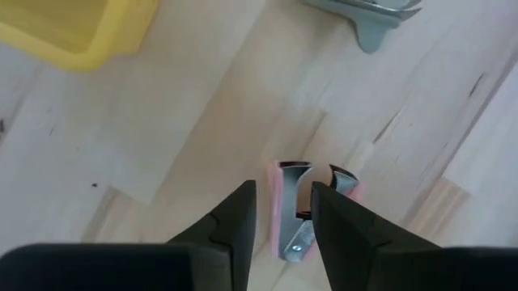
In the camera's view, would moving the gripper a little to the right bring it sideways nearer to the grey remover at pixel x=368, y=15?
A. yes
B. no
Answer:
A.
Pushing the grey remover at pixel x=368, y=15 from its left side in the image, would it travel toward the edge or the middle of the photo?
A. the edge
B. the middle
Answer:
A.
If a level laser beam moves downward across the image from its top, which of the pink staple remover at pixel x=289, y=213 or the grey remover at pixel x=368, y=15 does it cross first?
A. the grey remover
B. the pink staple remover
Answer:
A.
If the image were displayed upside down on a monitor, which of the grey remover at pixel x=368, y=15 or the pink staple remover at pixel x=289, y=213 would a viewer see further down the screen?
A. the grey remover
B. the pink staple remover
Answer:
A.
